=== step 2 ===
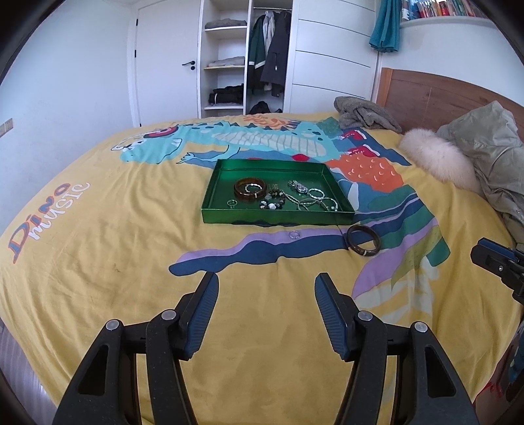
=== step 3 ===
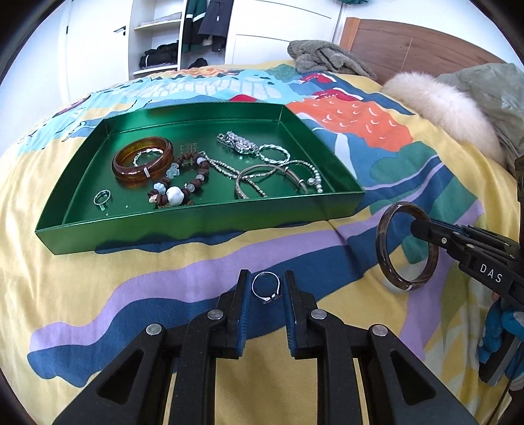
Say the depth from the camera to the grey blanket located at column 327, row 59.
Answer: About 51.1 cm
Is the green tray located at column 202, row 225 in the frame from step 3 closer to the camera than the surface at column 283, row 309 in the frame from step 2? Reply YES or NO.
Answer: YES
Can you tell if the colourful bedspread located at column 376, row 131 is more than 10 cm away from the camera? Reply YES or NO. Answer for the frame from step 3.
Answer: YES
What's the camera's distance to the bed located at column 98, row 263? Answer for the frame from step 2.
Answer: About 27.4 cm
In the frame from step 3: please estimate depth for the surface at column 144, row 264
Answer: About 12.5 cm
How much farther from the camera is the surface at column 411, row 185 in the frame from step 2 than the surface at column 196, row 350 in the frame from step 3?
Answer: 36.3 cm
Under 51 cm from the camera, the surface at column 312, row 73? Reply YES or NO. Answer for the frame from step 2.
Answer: NO
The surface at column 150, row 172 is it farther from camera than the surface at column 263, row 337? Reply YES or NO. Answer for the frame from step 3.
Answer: YES
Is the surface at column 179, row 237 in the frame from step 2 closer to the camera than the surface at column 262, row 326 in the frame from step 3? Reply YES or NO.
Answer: NO
